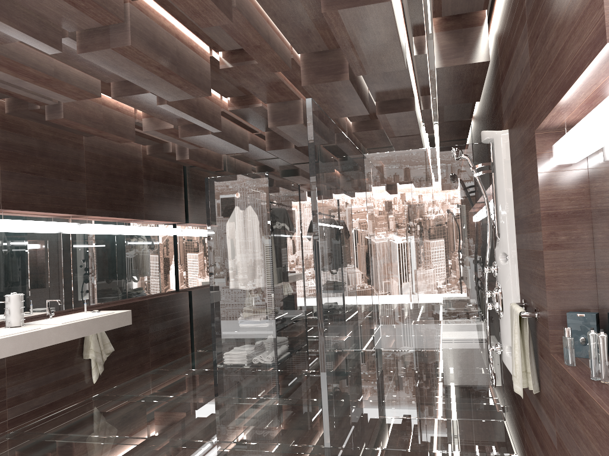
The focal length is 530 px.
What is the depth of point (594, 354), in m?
1.723
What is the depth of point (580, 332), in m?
2.046
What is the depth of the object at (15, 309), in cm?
407.7
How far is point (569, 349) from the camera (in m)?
1.944
